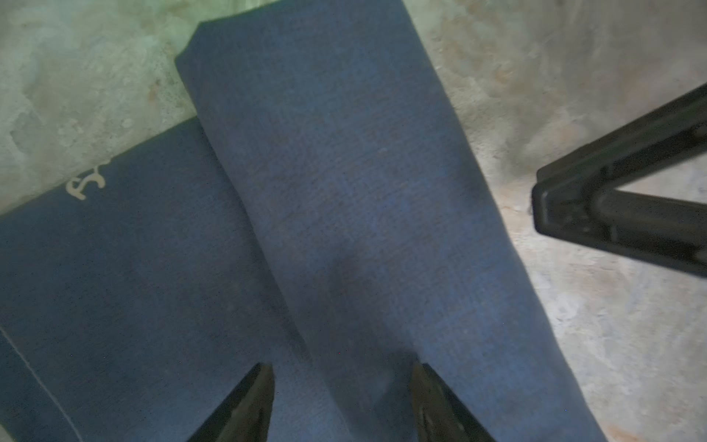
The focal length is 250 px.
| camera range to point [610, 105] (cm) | 14 |
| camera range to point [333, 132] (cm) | 11 |
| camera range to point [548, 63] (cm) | 14 |
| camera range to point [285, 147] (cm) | 10 |
